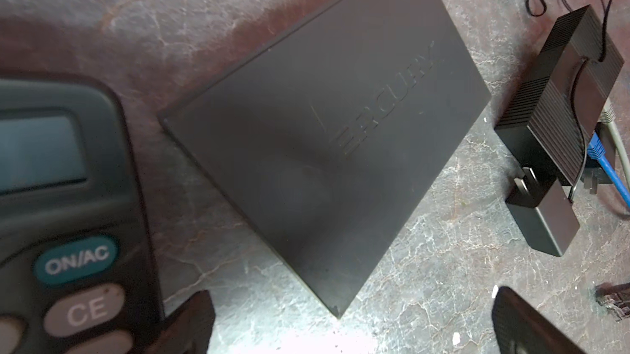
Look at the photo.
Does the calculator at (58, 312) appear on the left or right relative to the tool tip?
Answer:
Left
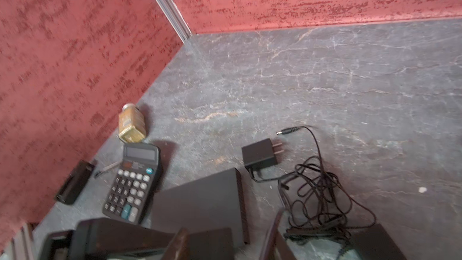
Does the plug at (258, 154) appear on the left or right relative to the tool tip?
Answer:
Right
